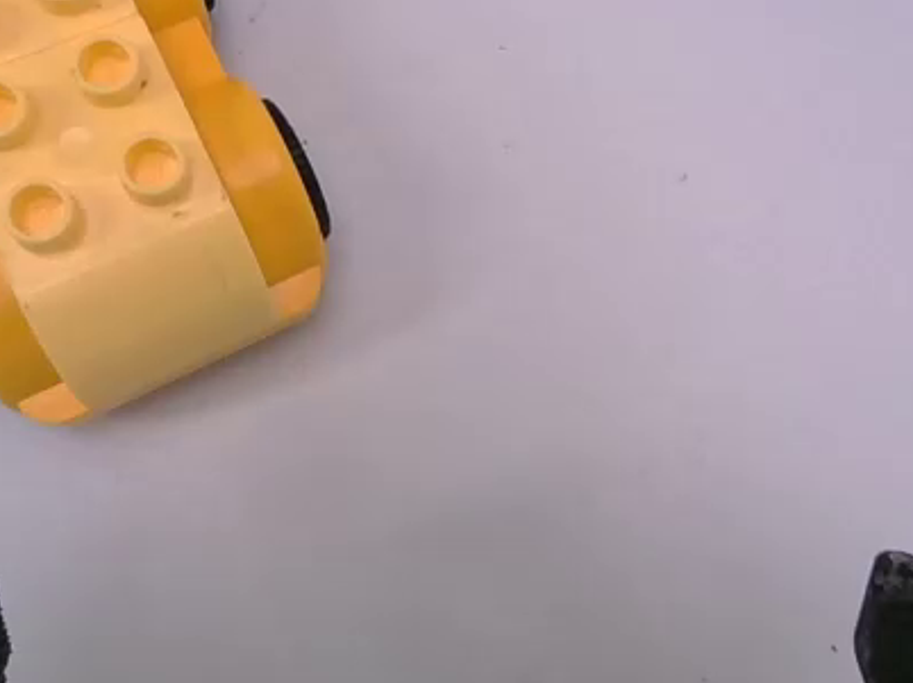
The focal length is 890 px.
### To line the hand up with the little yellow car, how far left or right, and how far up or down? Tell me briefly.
Approximately 0.050 meters left and 0.038 meters up.

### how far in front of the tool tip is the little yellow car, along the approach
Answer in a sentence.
That'd be 0.051 meters.

